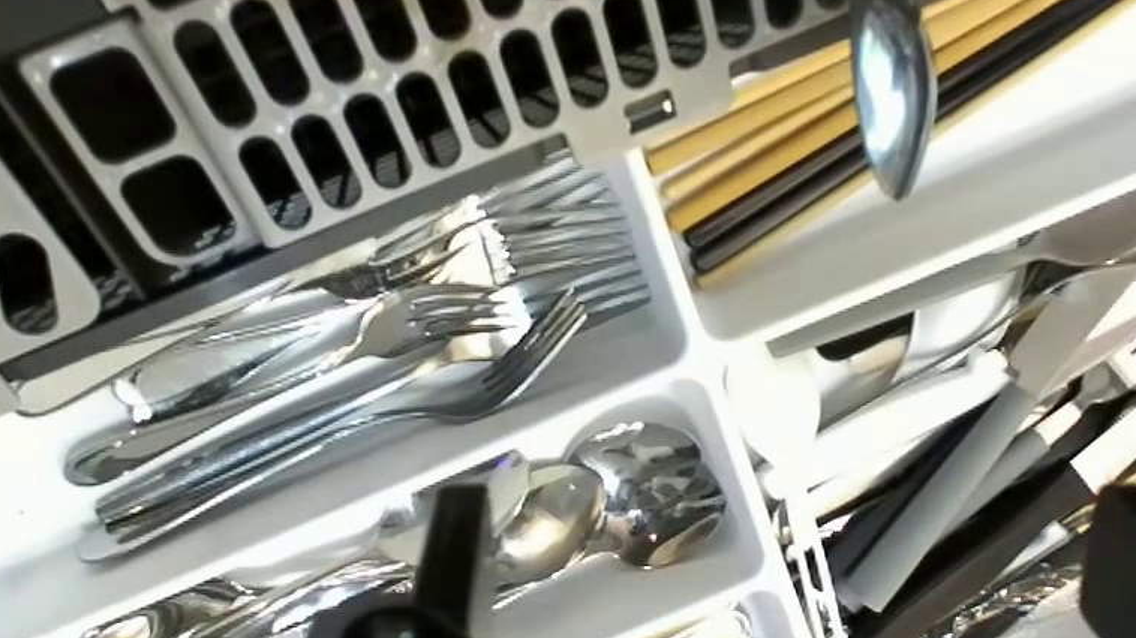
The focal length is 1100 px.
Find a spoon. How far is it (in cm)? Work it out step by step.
Pixel: (890, 72)
Endpoints: (853, 80), (931, 67)
Size in pixels = √((931 − 853)² + (80 − 67)²) = 79 px
Real size ≈ 1.6 cm
Depth = focal length × real size ÷ size in pixels = 1100 × 1.6 ÷ 79 = 22.3 cm
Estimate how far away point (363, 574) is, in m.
0.418
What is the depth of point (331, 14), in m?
0.233
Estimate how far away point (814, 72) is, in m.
0.387
